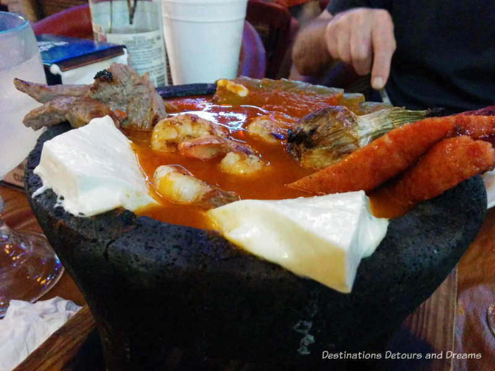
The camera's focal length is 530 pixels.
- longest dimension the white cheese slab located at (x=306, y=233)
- I'd put the white cheese slab located at (x=306, y=233) at 0.071m.
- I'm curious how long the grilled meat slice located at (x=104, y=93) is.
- Maybe 0.088m.
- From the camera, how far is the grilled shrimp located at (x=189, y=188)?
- 0.264m.
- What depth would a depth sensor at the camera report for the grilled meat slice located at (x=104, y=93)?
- It's about 0.324m away.
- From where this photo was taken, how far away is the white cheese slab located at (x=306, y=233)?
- 0.219m, roughly.
